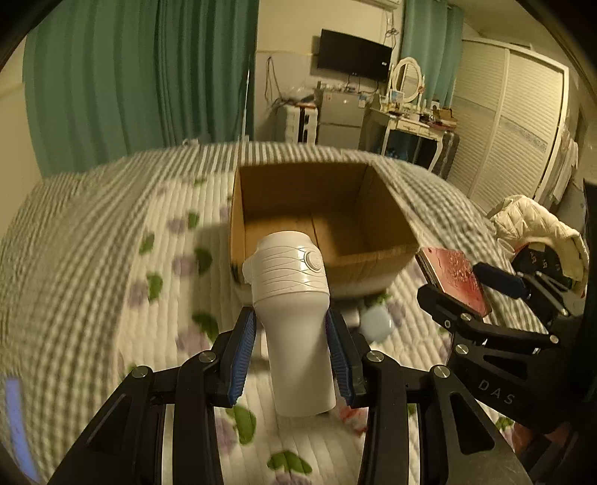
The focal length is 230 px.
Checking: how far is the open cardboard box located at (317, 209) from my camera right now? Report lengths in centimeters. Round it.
The open cardboard box located at (317, 209) sits about 42 centimeters away.
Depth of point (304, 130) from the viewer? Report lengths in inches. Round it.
66 inches or so.
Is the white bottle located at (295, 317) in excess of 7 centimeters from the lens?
Yes
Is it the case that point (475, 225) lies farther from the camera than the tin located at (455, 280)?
Yes
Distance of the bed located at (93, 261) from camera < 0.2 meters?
No
